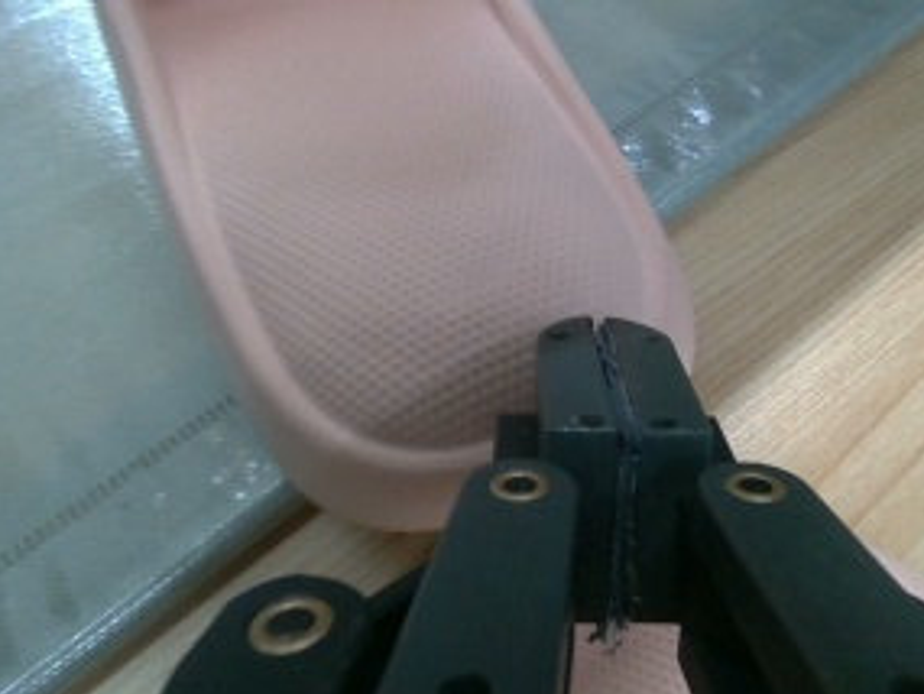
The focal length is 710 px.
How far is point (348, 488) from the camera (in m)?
0.108
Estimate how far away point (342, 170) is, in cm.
12.3
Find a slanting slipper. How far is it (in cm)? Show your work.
Location: (416, 218)
Endpoints: (206, 289), (608, 133)
Apparent span = √((608 − 206)² + (289 − 133)²) = 431 px
Actual span ≈ 7.5 cm
Distance from the camera = focal length × actual span ÷ apparent span = 710 × 7.5 ÷ 431 = 12.4 cm
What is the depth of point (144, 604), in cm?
13.2
